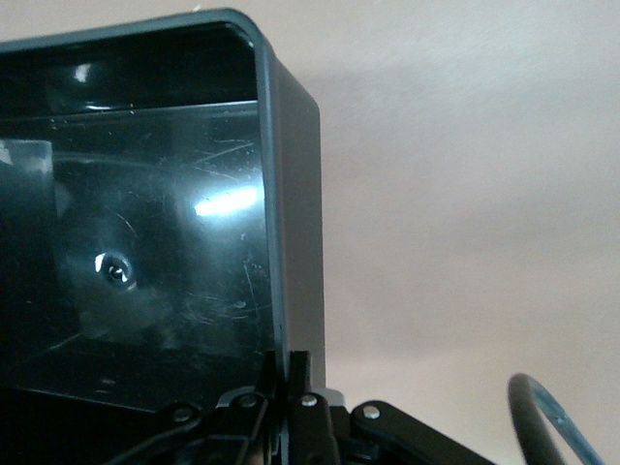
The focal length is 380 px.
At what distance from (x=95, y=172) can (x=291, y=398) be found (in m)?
0.207

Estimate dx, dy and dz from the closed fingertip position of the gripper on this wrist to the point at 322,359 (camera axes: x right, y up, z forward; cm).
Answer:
(1.6, -0.9, 4.1)

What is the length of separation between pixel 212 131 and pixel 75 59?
9.0 centimetres

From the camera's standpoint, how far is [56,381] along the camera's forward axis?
292mm

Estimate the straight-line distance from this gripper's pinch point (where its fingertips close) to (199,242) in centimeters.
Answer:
11.6

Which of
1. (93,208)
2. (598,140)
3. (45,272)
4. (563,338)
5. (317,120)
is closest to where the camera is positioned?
(317,120)

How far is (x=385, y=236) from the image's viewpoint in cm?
33.5

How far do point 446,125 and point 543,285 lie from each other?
0.585ft

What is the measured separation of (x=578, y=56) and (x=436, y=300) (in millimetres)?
231

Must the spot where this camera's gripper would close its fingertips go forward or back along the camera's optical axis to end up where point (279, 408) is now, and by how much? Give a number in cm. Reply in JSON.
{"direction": "back", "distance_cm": 2.8}

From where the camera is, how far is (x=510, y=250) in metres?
0.338

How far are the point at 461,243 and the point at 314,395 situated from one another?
259mm

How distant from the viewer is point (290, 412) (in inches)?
4.40

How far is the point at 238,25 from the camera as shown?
0.347ft

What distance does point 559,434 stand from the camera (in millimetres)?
387

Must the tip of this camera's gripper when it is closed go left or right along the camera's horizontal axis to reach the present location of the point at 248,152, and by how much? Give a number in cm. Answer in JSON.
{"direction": "left", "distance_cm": 2.7}

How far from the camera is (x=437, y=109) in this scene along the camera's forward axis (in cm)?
30.5

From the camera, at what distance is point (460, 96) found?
0.302 metres

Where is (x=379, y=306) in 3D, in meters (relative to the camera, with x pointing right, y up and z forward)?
(0.063, -0.068, 0.354)

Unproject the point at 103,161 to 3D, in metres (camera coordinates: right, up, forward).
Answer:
(-0.136, 0.047, 0.242)

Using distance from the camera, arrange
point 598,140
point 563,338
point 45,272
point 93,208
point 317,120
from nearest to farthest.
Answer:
point 317,120
point 93,208
point 45,272
point 598,140
point 563,338

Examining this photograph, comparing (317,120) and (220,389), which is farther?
(220,389)

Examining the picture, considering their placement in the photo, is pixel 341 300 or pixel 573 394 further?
pixel 573 394

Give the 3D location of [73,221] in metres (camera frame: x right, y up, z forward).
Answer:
(-0.169, 0.009, 0.262)

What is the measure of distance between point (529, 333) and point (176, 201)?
0.343 meters

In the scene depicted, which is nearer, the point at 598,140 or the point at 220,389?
the point at 220,389

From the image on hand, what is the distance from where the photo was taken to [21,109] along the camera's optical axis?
226mm
